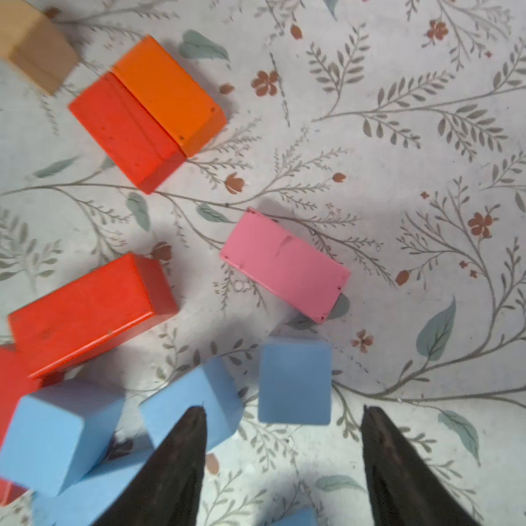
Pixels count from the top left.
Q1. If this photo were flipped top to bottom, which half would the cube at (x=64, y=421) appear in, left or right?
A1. Left.

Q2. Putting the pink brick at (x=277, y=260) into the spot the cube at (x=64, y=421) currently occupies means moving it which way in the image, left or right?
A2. Left.

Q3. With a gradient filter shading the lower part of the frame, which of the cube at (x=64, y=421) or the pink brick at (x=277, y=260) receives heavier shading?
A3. The cube.

